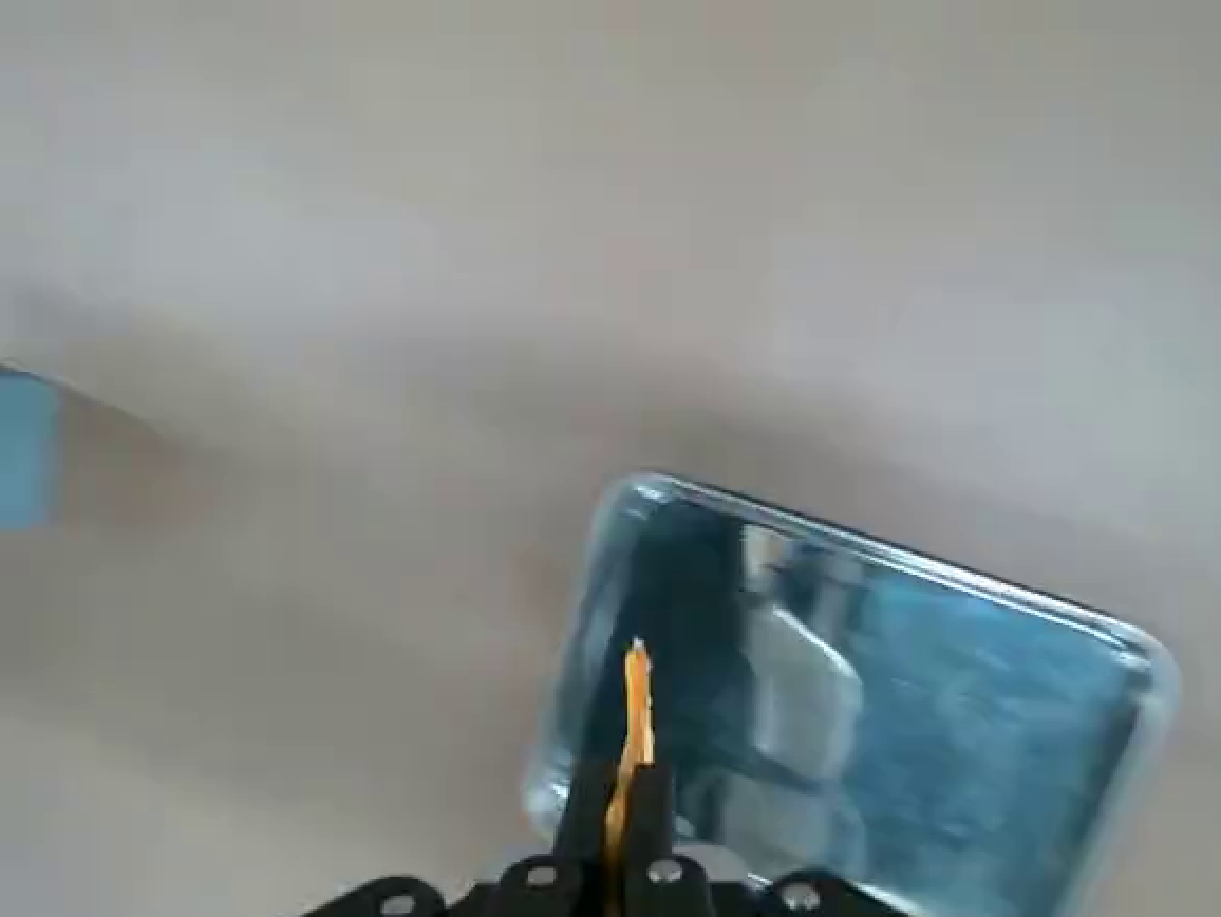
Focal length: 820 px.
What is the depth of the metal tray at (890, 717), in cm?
39.4
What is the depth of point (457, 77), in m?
0.409
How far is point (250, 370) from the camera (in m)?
0.454
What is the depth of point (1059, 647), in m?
0.377
